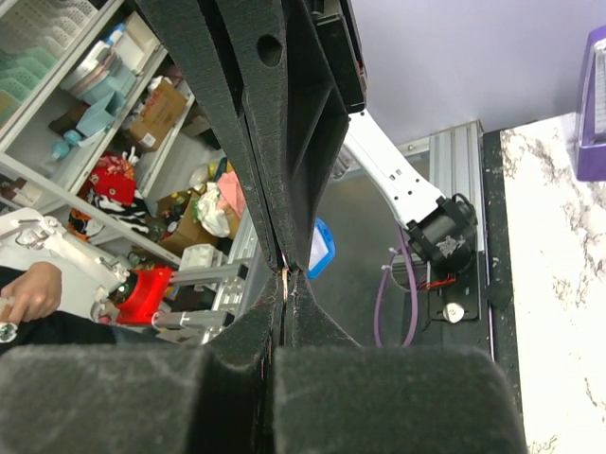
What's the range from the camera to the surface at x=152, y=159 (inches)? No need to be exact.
Approx. 81 inches.
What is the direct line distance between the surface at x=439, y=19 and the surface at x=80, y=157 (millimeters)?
Approx. 1823 millimeters.
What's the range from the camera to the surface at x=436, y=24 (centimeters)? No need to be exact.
Approx. 57 centimeters.
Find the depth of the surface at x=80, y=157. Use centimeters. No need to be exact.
Approx. 182 centimeters.
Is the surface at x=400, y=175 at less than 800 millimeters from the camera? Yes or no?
Yes.
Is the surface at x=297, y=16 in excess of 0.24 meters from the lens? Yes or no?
No.
